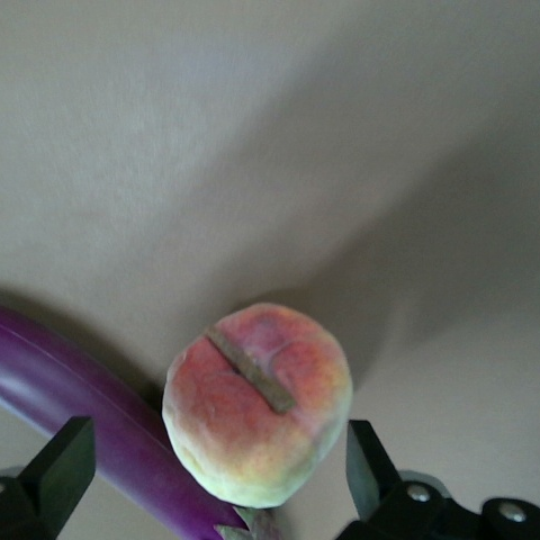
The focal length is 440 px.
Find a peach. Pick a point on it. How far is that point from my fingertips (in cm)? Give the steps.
Where the fingertips would meet: pixel (223, 430), depth ≈ 16.4 cm
Peach: pixel (248, 452), depth ≈ 14.3 cm
Forward = object depth - fingertip depth = 14.3 - 16.4 = -2.1 cm
Right of the fingertips ≈ 0.9 cm
Down from the fingertips ≈ 0.0 cm
Total distance = sqrt(forward^2 + right^2 + down^2) = sqrt((-2.1)^2 + 0.9^2 + 0.0^2) = 2.3 cm
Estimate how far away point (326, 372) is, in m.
0.156
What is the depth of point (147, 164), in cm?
19.2
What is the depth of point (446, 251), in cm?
19.1
